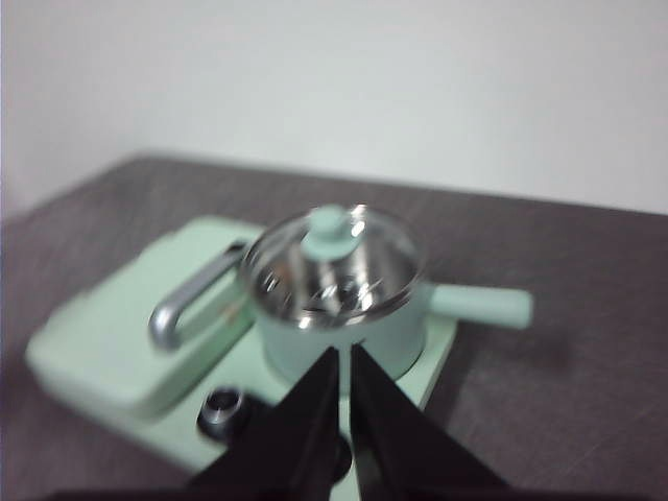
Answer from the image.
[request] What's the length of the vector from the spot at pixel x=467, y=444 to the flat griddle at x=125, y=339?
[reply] 31.2 cm
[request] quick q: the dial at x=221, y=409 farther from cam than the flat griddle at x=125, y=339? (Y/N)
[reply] N
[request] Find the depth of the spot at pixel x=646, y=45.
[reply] 55.4 cm
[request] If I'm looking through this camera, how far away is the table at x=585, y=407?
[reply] 41.8 cm
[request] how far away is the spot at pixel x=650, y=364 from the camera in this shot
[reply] 44.6 cm
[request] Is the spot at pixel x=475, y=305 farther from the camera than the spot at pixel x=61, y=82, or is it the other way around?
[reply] The spot at pixel x=61, y=82
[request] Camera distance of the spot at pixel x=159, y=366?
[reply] 39.1 cm
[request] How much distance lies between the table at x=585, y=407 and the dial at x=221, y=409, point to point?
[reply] 31.2 cm
